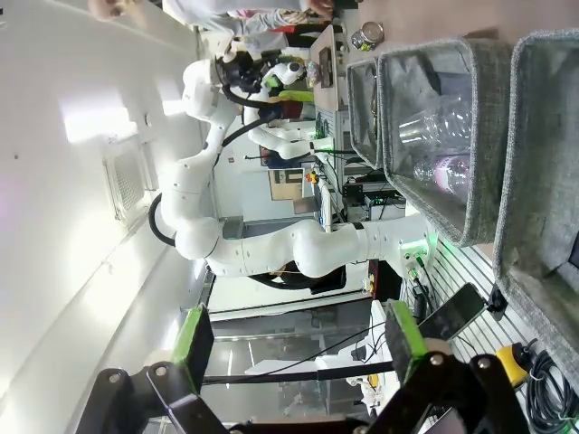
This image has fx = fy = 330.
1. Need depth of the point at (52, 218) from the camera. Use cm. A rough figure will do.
168 cm.
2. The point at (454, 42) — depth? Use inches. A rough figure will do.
10 in.
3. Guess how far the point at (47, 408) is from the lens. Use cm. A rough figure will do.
131 cm.
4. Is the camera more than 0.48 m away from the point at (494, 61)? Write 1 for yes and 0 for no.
0
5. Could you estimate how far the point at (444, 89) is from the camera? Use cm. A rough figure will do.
46 cm.
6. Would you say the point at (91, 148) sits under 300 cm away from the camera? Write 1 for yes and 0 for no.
1
